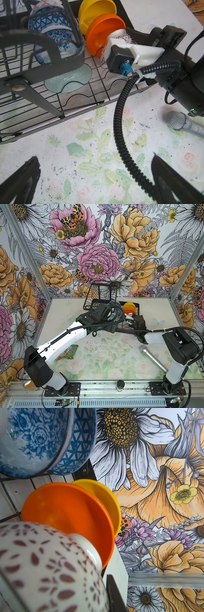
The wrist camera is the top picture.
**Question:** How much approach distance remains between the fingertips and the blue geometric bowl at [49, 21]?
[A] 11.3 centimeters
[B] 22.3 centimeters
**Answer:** B

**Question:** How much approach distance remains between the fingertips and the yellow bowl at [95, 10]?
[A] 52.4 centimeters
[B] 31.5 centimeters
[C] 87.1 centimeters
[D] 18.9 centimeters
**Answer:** B

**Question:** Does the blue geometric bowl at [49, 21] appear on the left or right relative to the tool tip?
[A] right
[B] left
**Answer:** B

